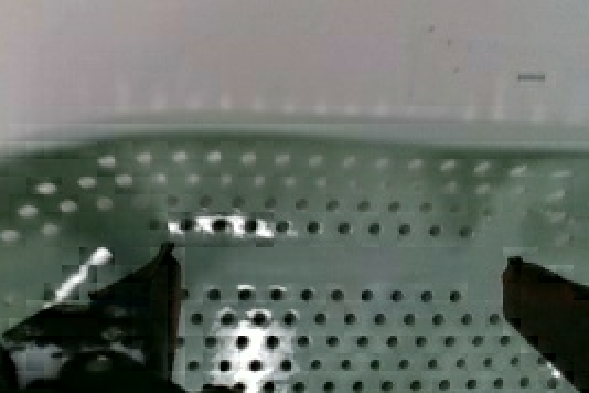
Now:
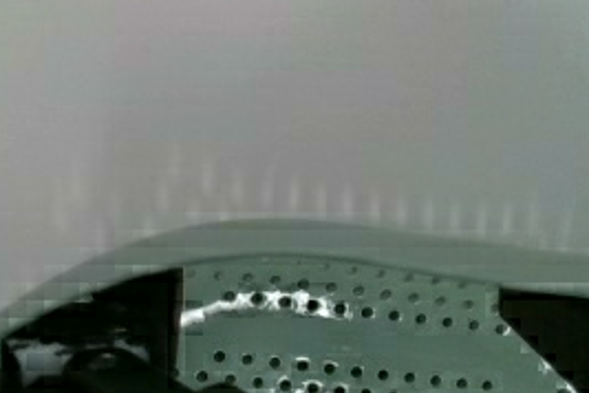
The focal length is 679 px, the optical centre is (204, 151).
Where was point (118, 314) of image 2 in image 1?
on the gripper
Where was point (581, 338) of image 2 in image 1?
on the gripper
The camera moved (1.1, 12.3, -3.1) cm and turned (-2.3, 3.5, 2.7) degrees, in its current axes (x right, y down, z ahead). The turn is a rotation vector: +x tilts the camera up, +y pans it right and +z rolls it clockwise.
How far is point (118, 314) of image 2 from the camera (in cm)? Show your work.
In image 1: it moves with the camera, so can't triangulate
Depth ≈ 12.2 cm
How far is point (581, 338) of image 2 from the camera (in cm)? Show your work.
In image 1: it moves with the camera, so can't triangulate
Depth ≈ 13.8 cm
